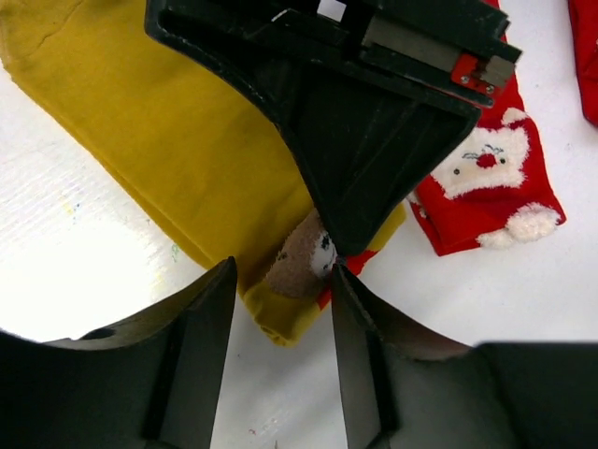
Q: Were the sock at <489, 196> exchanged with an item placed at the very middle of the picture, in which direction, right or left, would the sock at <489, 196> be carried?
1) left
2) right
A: 1
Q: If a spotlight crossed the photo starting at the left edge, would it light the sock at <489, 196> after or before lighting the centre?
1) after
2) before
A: 1
